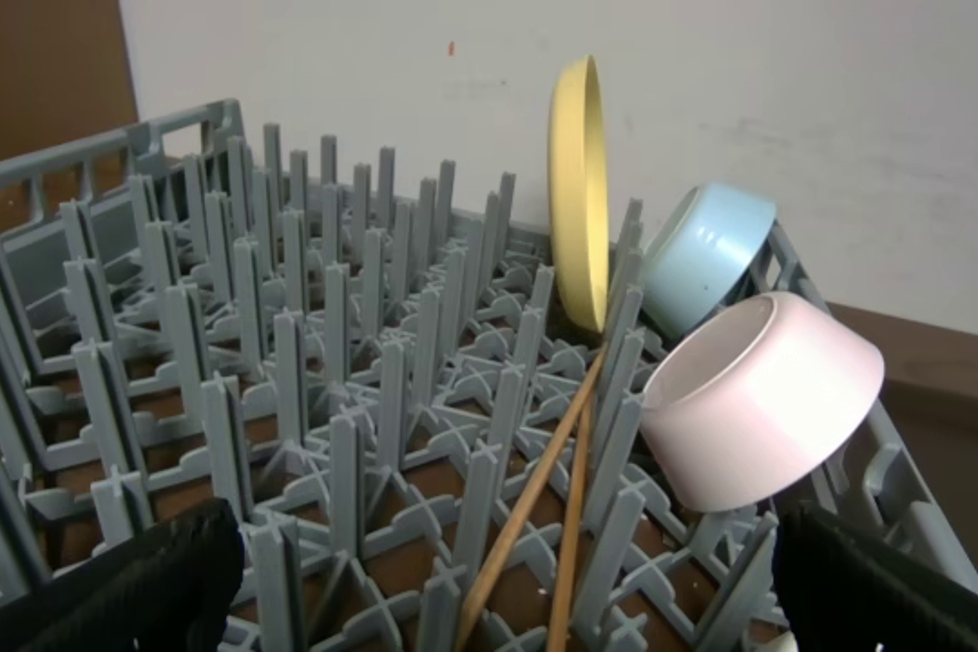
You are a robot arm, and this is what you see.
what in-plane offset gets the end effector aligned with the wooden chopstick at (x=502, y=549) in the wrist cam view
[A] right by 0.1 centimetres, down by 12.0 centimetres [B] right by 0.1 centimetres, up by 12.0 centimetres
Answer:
[A] right by 0.1 centimetres, down by 12.0 centimetres
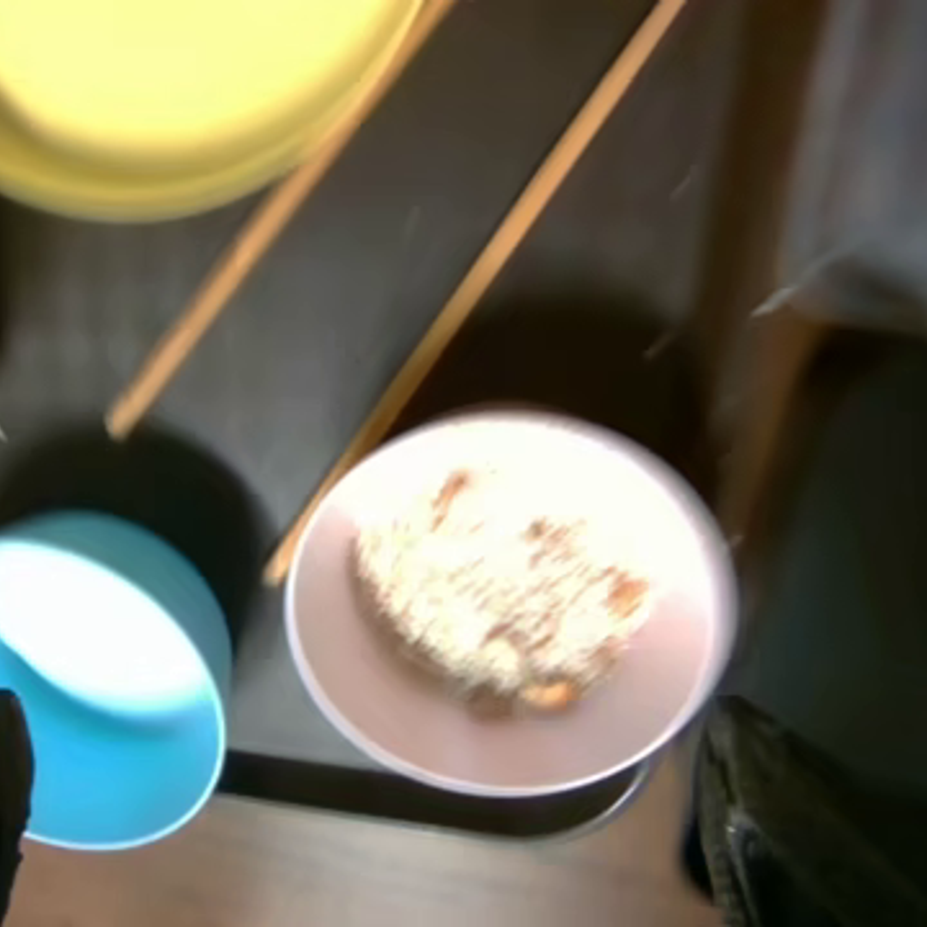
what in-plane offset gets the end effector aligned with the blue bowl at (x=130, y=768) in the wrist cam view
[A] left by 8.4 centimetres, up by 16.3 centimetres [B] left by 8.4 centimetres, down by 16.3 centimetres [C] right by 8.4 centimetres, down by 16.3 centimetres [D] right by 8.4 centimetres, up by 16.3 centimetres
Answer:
[B] left by 8.4 centimetres, down by 16.3 centimetres
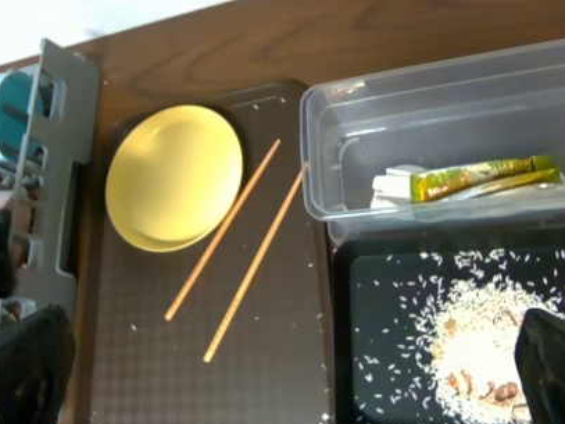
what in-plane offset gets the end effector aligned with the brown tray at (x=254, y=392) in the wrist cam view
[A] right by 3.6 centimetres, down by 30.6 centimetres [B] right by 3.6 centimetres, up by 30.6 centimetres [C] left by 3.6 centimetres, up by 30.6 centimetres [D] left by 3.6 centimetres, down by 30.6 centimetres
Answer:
[D] left by 3.6 centimetres, down by 30.6 centimetres
